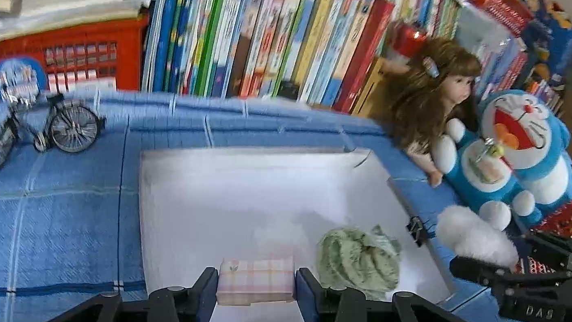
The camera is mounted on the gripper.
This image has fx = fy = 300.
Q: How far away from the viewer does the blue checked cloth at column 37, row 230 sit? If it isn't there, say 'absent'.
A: about 23.3 centimeters
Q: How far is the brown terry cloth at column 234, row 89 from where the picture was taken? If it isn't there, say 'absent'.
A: absent
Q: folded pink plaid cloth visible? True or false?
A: true
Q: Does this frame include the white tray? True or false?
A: true
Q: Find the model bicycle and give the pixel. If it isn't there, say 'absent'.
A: column 43, row 134
